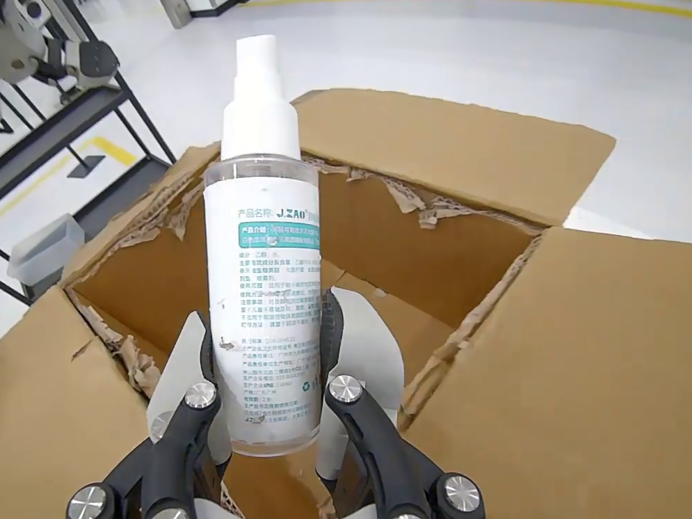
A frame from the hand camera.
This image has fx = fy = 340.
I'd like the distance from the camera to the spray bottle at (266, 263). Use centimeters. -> 9.7 centimeters.
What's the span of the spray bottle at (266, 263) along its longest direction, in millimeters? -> 140 millimeters.
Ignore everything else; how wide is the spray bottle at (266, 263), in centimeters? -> 3.5 centimeters.
